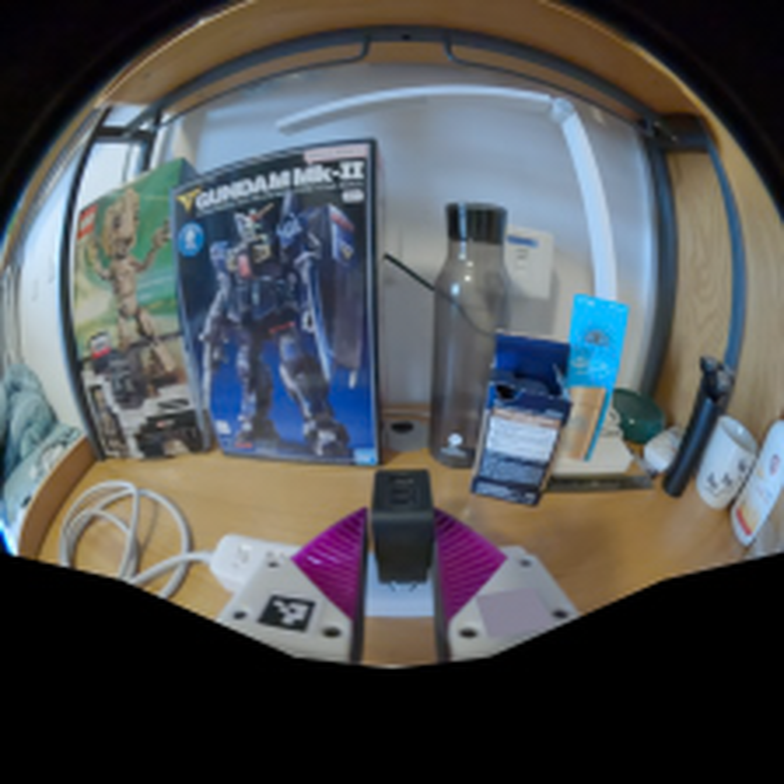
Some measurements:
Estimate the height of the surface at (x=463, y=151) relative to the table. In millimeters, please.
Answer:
364 mm
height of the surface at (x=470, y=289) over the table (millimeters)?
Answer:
179 mm
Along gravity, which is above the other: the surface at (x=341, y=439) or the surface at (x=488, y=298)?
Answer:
The surface at (x=488, y=298)
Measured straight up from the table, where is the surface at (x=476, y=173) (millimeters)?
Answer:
331 mm
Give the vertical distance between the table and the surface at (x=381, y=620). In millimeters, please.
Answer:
0 mm
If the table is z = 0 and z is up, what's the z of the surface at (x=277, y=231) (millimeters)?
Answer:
231 mm
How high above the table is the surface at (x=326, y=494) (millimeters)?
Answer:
0 mm
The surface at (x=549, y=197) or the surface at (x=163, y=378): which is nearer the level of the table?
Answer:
The surface at (x=163, y=378)
